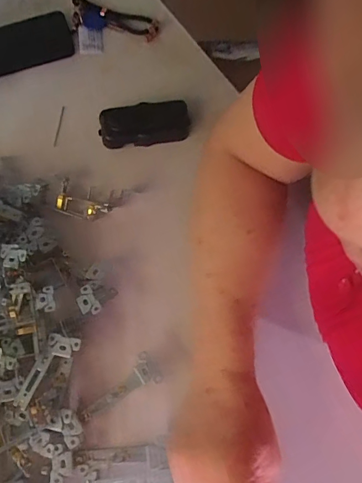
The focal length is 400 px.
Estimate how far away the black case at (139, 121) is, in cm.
49.4
